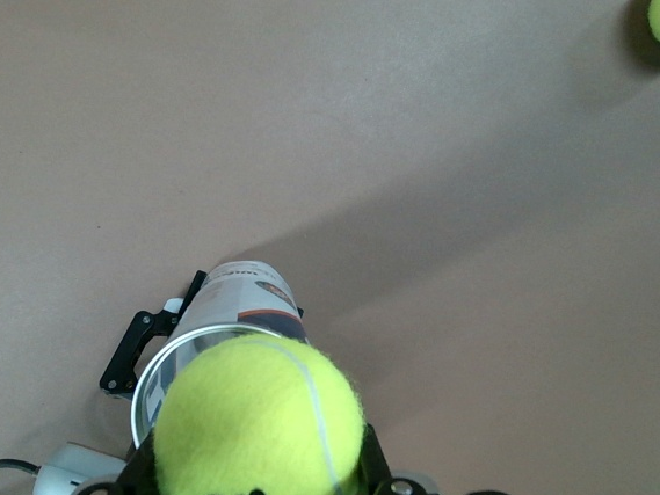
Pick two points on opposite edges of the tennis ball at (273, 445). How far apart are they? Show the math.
Actual size ≈ 5.8 cm
Edge pixels: (154, 445), (360, 445)
Size in the image = 360 - 154 = 206 px
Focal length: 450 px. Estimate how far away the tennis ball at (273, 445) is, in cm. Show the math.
Depth = focal length · actual size / size in the image = 450 · 5.8 / 206 = 12.7 cm
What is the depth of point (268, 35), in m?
0.335
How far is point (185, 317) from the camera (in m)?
0.209
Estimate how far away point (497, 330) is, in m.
0.387
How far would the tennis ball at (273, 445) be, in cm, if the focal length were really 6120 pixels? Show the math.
Depth = focal length · actual size / size in the image = 6120 · 5.8 / 206 = 172.3 cm
